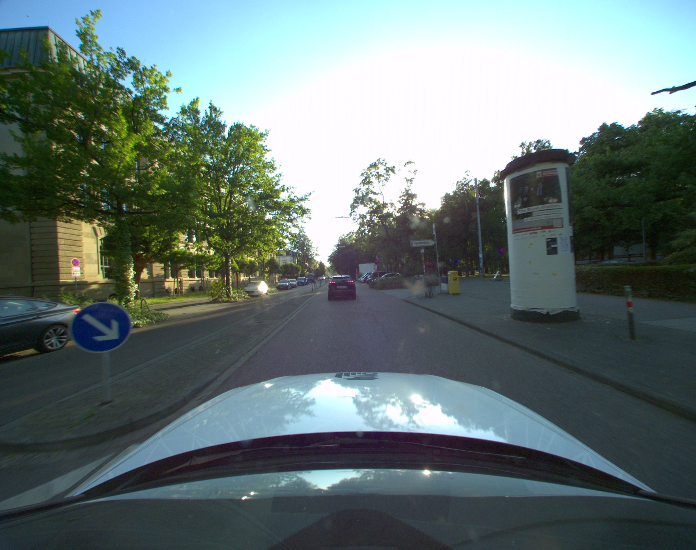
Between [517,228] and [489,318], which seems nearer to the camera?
[517,228]

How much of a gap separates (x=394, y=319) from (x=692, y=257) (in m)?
13.2

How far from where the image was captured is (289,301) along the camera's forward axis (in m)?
16.1

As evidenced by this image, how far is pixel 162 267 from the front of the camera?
94.2 ft

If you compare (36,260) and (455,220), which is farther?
(455,220)

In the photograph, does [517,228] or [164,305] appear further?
[164,305]

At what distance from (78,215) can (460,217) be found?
29.8 meters

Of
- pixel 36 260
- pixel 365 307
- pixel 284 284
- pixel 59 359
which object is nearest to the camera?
pixel 59 359

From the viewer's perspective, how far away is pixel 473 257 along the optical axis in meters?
34.6

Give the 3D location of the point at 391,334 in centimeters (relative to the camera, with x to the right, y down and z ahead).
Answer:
(96, 151, 651)

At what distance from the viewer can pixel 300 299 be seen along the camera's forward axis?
17892 millimetres

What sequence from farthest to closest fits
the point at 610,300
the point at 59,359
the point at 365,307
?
1. the point at 365,307
2. the point at 610,300
3. the point at 59,359

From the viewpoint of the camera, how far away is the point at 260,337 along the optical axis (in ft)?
21.4

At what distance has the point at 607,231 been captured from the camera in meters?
27.0

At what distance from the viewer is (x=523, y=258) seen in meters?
6.75

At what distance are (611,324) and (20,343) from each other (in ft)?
43.9

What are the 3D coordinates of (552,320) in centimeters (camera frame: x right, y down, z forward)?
(487, 114, 636)

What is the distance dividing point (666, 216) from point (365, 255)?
52.7 meters

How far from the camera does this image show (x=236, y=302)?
1925cm

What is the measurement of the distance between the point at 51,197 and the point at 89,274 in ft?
52.0

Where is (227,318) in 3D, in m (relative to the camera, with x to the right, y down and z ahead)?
(-5.11, 1.81, 10.60)

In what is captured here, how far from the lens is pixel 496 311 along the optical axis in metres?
8.47

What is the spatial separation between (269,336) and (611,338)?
7.24m
